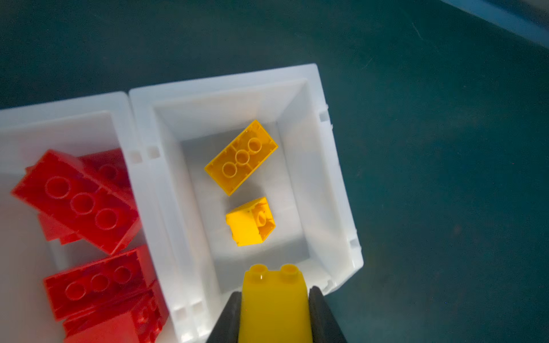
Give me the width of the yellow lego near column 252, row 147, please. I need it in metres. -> My estimate is 0.032 m.
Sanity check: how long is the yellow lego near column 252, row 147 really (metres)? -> around 0.063 m
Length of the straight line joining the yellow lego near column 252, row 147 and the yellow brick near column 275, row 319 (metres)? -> roughly 0.135 m
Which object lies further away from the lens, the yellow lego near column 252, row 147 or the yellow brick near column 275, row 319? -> The more distant is the yellow lego.
